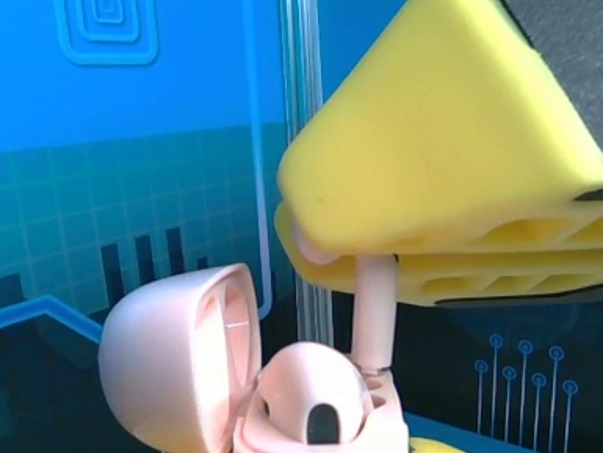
camera range to the surface at 290,199 (cm): 8
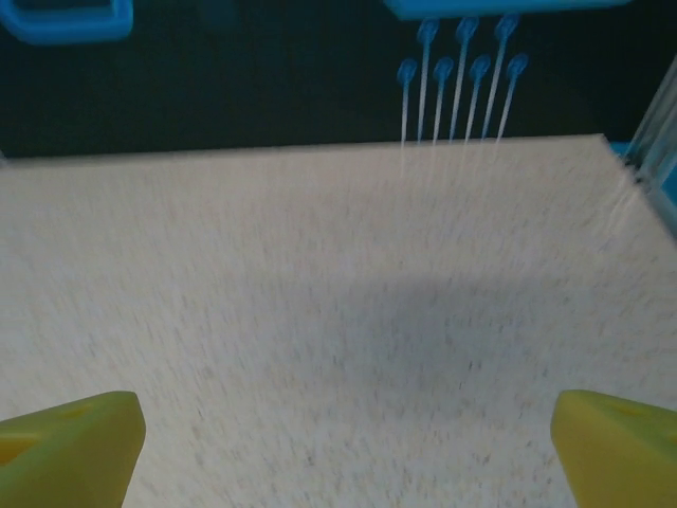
camera range to the surface at 520,96 (cm): 44
